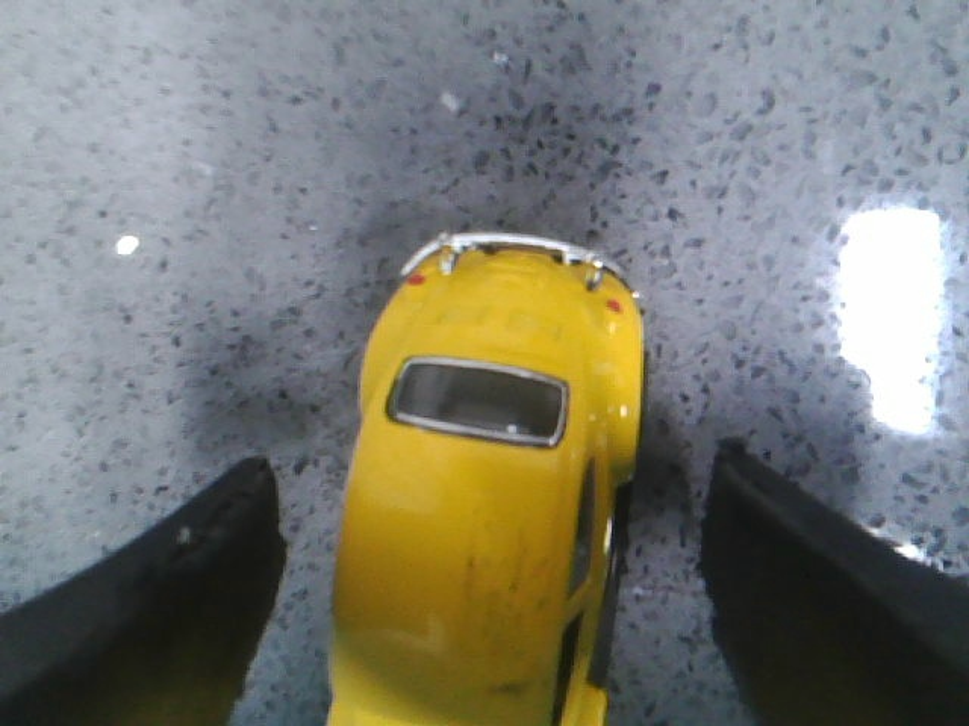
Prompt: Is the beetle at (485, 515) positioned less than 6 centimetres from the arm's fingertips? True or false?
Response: true

